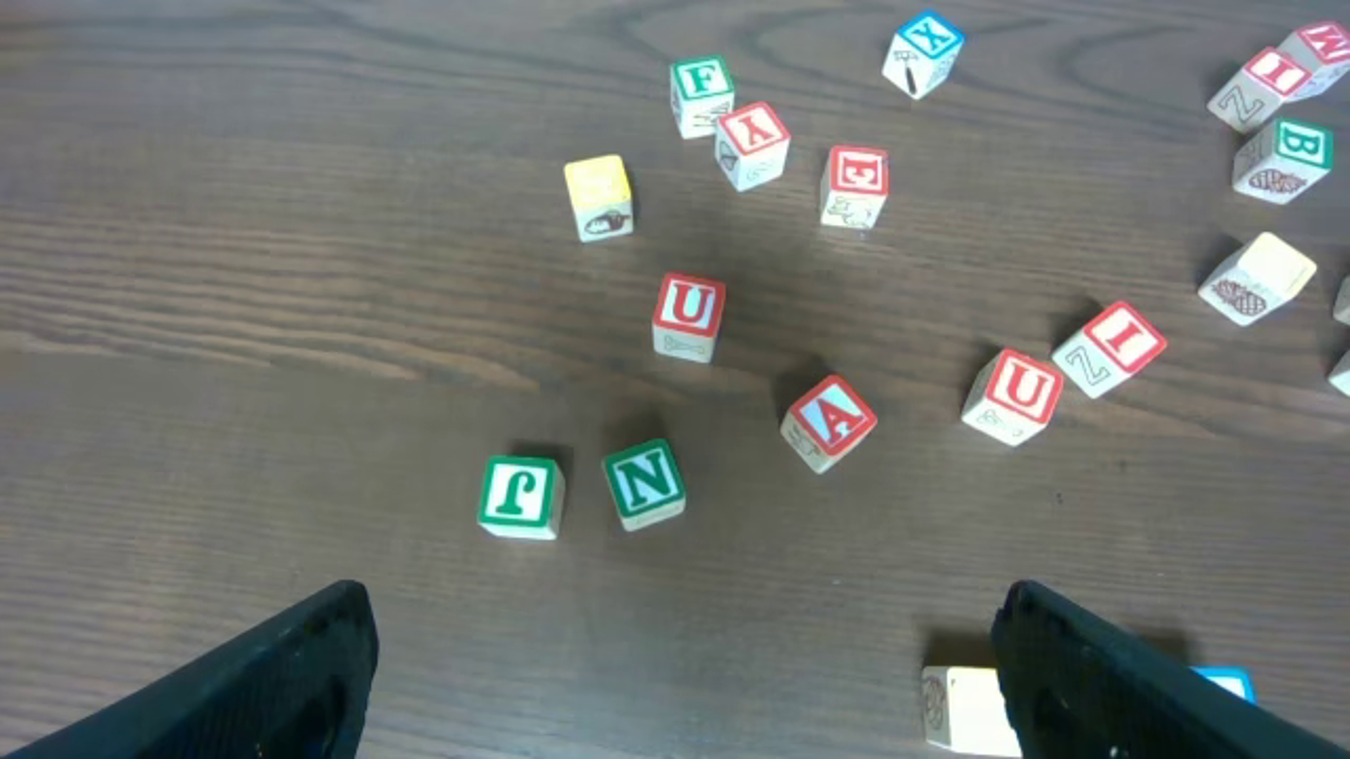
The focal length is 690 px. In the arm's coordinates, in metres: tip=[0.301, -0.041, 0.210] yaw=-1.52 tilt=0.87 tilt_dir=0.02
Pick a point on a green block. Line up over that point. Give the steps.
Green block: at (644, 481)
Going straight down, the gripper lands at: (657, 662)
Error right in the picture ≈ -0.007 m
Error up in the picture ≈ 0.071 m
Picture right, in the arm's axes = (cos(yaw), sin(yaw)) = (cos(-1.52), sin(-1.52)) = (0.051, -0.999)
Picture up, in the arm's axes = (-sin(yaw), cos(yaw)) = (0.999, 0.051)
Move = error right × picture right + error up × picture up = -0.007 × (0.051, -0.999) + 0.071 × (0.999, 0.051) = (0.071, 0.011) m
New position = tip + move = (0.301, -0.041) + (0.071, 0.011) = (0.372, -0.030) m
Length of the move = √(0.071² + 0.011²) = 0.072 m
Lined up to begin with (within 0.02 m)? 0.072 ≥ 0.02, so no
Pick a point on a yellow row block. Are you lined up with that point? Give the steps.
Yellow row block: at (598, 180)
Going straight down, the gripper lands at: (657, 662)
Error right in the picture ≈ -0.036 m
Error up in the picture ≈ 0.229 m
Picture right, in the arm's axes = (cos(yaw), sin(yaw)) = (cos(-1.52), sin(-1.52)) = (0.051, -0.999)
Picture up, in the arm's axes = (-sin(yaw), cos(yaw)) = (0.999, 0.051)
Move = error right × picture right + error up × picture up = -0.036 × (0.051, -0.999) + 0.229 × (0.999, 0.051) = (0.227, 0.048) m
New position = tip + move = (0.301, -0.041) + (0.227, 0.048) = (0.528, 0.007) m
Length of the move = √(0.227² + 0.048²) = 0.232 m
Lined up (within 0.02 m)? 0.232 ≥ 0.02, so no
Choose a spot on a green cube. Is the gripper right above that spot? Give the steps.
Green cube: at (522, 481)
Going straight down, the gripper lands at: (657, 662)
Error right in the picture ≈ -0.059 m
Error up in the picture ≈ 0.071 m
Picture right, in the arm's axes = (cos(yaw), sin(yaw)) = (cos(-1.52), sin(-1.52)) = (0.051, -0.999)
Picture up, in the arm's axes = (-sin(yaw), cos(yaw)) = (0.999, 0.051)
Move = error right × picture right + error up × picture up = -0.059 × (0.051, -0.999) + 0.071 × (0.999, 0.051) = (0.068, 0.063) m
New position = tip + move = (0.301, -0.041) + (0.068, 0.063) = (0.369, 0.022) m
Length of the move = √(0.068² + 0.063²) = 0.093 m
Lined up (within 0.02 m)? 0.093 ≥ 0.02, so no
